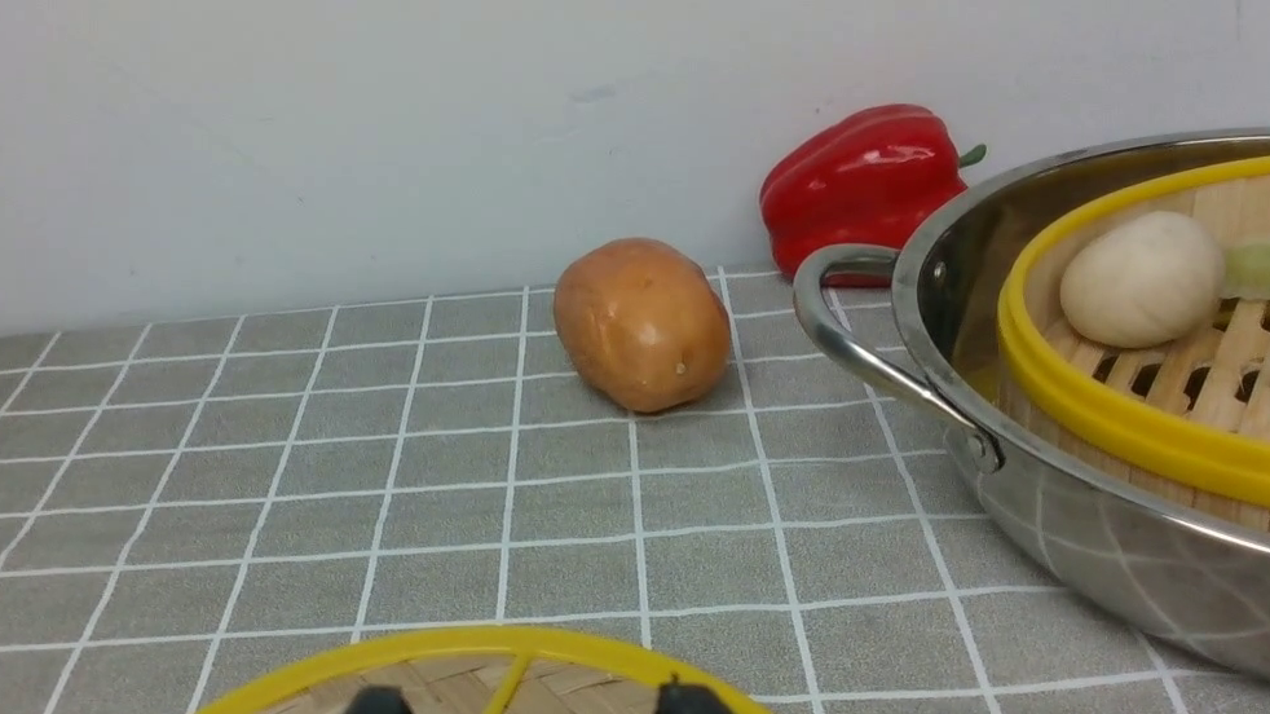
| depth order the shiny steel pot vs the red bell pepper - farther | The red bell pepper. |
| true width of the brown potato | 0.060 metres. |
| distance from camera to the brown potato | 0.431 metres. |
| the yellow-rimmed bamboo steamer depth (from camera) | 0.300 metres. |
